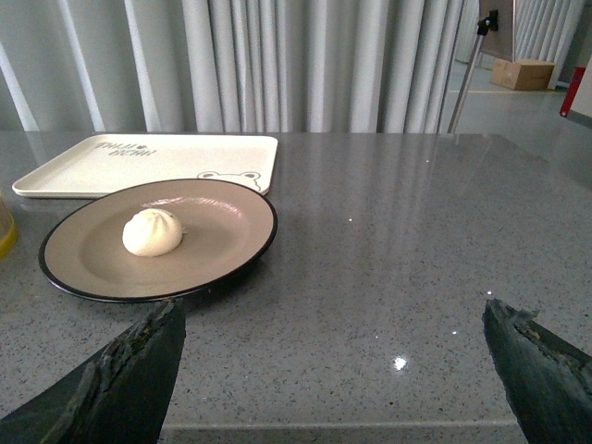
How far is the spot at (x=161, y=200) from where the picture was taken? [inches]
17.6 in.

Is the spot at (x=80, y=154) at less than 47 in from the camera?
Yes.

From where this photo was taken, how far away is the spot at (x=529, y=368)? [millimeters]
81 mm.

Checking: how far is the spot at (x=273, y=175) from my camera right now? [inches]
24.0 in.

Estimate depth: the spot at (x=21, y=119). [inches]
31.6 in.

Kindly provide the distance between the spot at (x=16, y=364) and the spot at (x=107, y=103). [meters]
0.659 m.

